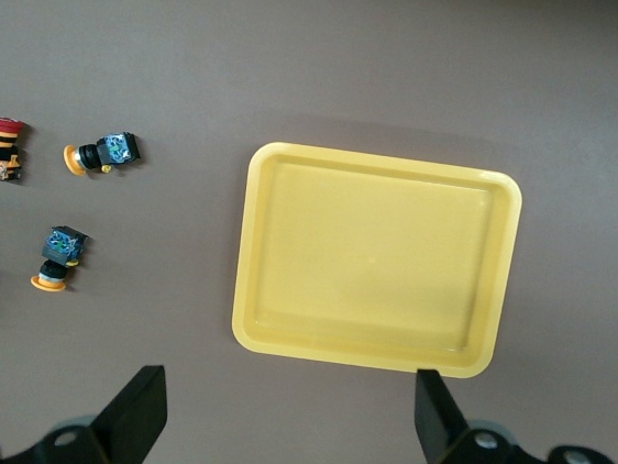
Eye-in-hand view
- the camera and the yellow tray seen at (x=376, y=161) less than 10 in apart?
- Nope
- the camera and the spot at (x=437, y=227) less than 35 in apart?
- Yep
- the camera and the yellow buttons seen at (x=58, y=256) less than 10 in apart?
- Nope
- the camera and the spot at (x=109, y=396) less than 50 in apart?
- Yep
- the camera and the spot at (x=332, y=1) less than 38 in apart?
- Yep
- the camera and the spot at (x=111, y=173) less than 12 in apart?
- Nope
